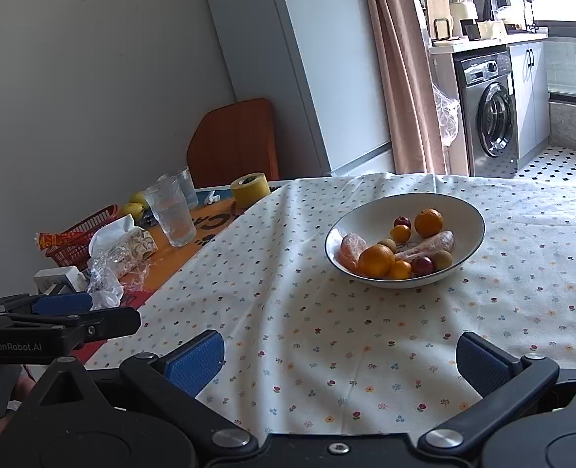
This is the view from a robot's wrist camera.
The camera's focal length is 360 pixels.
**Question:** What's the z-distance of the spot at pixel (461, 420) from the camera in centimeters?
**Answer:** 5.7

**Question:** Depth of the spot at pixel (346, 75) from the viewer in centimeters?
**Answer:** 119.5

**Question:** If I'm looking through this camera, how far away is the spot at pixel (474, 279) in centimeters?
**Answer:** 37.9

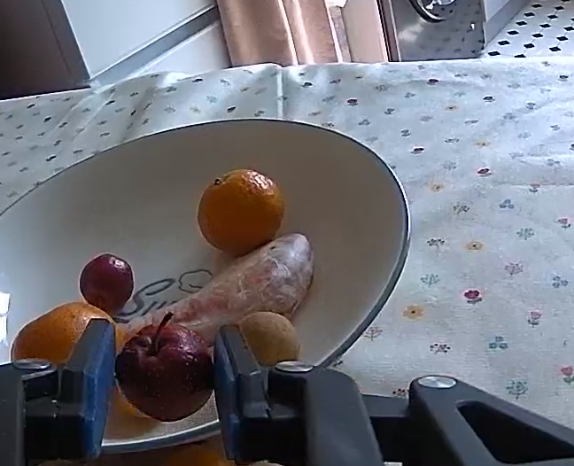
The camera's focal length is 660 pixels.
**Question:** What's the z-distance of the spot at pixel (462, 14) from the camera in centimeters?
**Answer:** 194.9

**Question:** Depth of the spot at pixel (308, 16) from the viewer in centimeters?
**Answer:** 131.5

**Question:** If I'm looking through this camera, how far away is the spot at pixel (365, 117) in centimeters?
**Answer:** 40.6

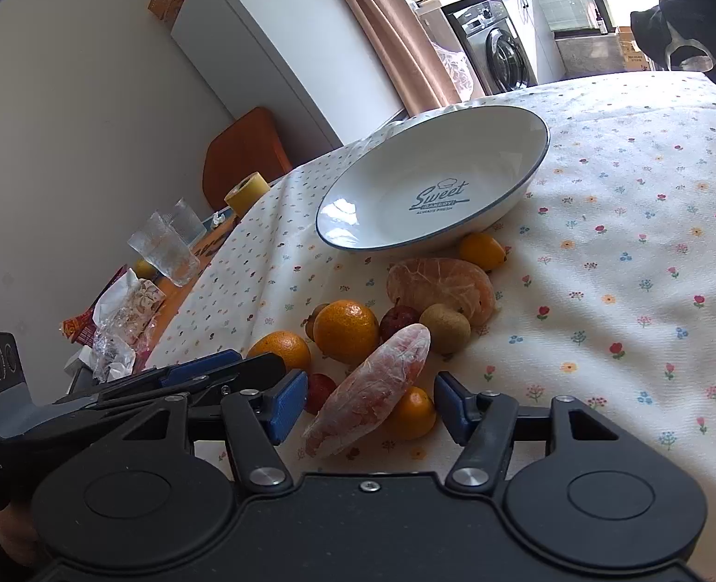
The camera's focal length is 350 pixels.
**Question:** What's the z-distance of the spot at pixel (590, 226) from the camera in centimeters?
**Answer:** 17.8

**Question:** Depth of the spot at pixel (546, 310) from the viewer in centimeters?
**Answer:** 16.0

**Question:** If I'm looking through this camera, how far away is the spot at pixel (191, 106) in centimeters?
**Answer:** 115.9

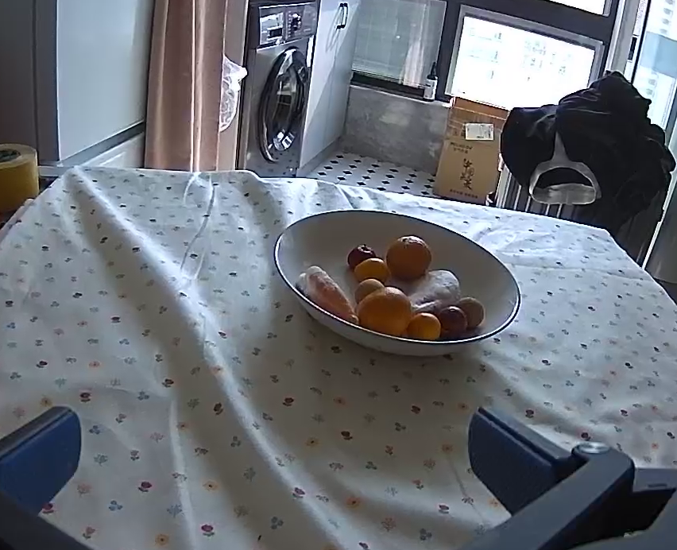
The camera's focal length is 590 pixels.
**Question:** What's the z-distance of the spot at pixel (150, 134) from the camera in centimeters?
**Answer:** 134.0

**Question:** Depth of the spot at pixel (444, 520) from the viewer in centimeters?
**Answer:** 31.4

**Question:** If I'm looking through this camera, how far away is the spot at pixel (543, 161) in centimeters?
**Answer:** 138.0

